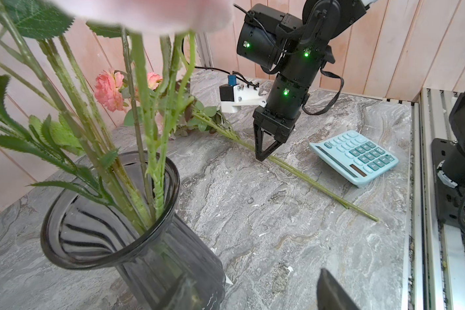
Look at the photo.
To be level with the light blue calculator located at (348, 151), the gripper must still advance 13 in.
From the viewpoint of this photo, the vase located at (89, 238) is 7 in away.
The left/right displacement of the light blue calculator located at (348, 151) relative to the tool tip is 7 in right.
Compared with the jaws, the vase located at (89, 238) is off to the left.
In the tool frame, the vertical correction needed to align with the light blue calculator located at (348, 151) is 4 in down.
